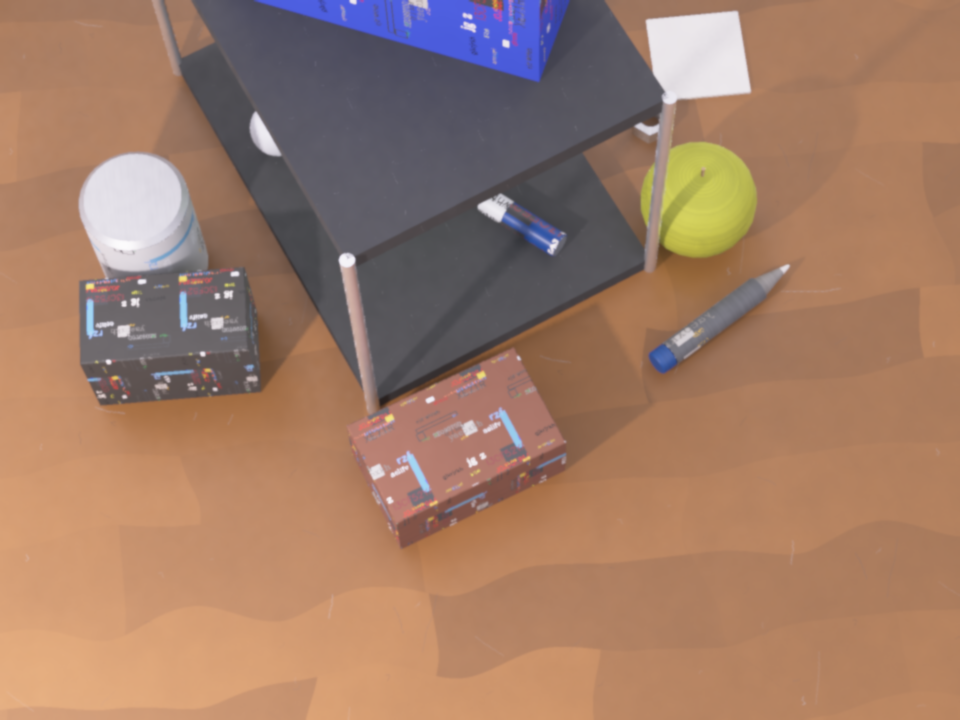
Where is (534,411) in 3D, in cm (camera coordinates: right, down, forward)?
(3.7, 3.5, 150.0)

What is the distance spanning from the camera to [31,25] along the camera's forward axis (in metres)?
1.689

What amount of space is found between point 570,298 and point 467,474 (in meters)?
0.168

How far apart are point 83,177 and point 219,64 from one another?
13.1 centimetres

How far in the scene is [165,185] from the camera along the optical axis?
1.512m

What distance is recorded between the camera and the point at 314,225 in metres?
1.604

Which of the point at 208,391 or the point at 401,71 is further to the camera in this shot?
the point at 208,391

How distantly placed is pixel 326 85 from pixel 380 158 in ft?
0.201

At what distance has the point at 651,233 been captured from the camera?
154.2cm

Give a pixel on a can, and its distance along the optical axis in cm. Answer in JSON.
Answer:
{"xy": [141, 217], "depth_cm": 150.3}

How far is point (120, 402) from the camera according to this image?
1567 millimetres

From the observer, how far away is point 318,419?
1563 millimetres

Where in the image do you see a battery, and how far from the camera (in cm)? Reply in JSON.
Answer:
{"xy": [524, 224], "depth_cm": 158.1}

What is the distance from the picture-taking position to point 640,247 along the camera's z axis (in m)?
1.592

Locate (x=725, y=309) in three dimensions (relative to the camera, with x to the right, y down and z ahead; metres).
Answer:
(0.172, -0.035, 1.569)

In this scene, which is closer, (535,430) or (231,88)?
(535,430)

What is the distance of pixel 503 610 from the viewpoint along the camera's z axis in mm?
1508

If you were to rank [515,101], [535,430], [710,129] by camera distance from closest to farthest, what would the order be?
[515,101], [535,430], [710,129]

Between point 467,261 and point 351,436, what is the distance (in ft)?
0.559
